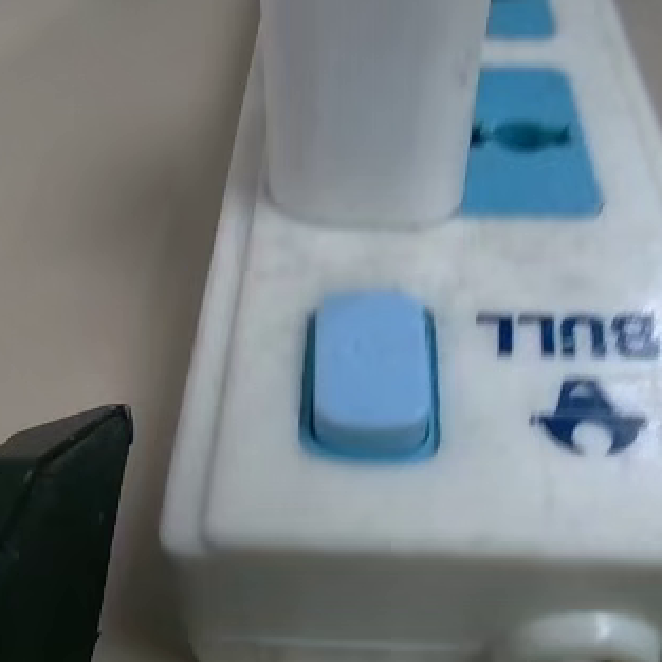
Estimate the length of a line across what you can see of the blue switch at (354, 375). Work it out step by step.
Real size: about 1.2 cm
Endpoints: (307, 375), (434, 375)
Size in the image = 434 - 307 = 127 px
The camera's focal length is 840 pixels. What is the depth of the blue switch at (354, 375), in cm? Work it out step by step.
Depth = focal length * real size / size in the image = 840 * 1.2 / 127 = 7.9 cm
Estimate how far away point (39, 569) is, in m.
0.07
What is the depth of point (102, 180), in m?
0.16
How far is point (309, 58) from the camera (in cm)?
8.4
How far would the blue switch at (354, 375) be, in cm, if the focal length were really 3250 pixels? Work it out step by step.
Depth = focal length * real size / size in the image = 3250 * 1.2 / 127 = 30.7 cm
